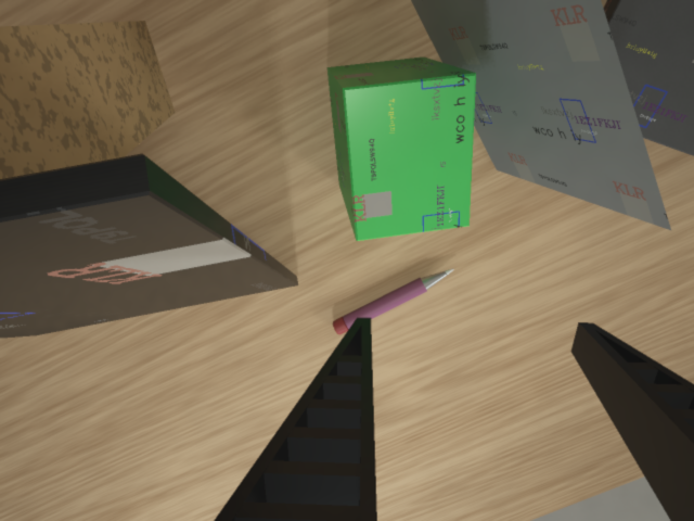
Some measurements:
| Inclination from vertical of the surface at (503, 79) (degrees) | 10° |
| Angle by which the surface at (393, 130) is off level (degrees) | 0° |
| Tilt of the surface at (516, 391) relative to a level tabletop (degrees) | 0° |
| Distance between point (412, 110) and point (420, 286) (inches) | 6 inches |
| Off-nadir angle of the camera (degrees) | 29° |
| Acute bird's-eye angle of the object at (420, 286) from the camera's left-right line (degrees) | 28° |
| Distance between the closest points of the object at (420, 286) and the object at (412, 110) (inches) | 3 inches |
